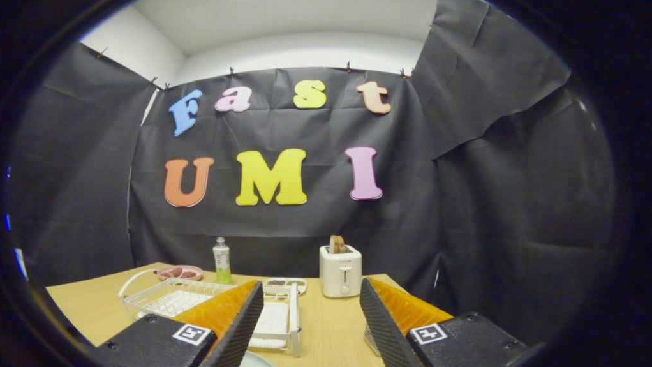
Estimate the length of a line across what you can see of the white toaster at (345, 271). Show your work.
Physical size: about 12.4 cm
Endpoints: (319, 271), (361, 271)
Size in the image = 361 - 319 = 42 px
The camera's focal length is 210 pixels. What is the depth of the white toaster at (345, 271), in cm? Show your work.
Distance from the camera = focal length * physical size / size in the image = 210 * 12.4 / 42 = 62.0 cm
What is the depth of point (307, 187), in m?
0.96
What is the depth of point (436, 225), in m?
0.92
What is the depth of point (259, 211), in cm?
92.9
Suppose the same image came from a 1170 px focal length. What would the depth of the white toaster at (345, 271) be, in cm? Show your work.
Distance from the camera = focal length * physical size / size in the image = 1170 * 12.4 / 42 = 345.4 cm
